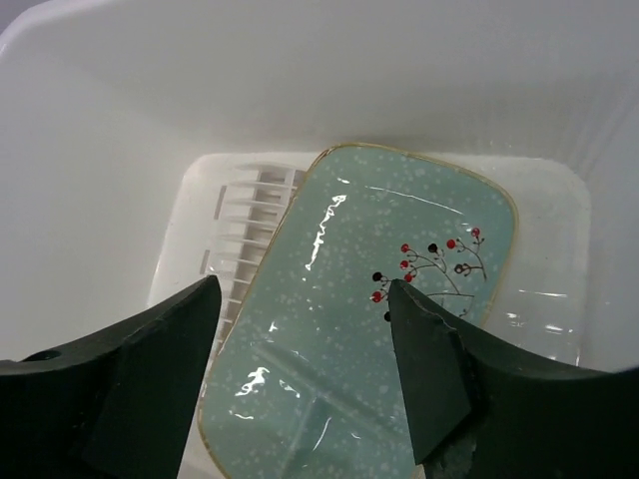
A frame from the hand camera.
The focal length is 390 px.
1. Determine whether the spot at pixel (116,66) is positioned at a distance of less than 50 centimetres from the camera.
yes
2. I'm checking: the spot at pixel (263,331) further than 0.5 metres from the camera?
no
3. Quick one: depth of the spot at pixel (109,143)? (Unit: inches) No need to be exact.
11 inches
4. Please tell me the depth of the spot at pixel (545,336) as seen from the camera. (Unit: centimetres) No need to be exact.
19 centimetres
